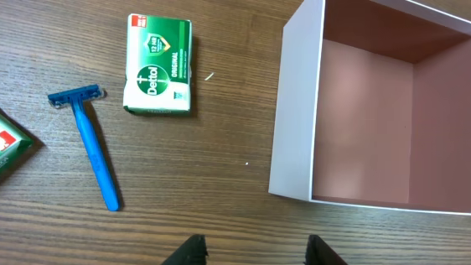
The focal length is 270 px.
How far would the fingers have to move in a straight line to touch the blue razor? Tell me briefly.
226 millimeters away.
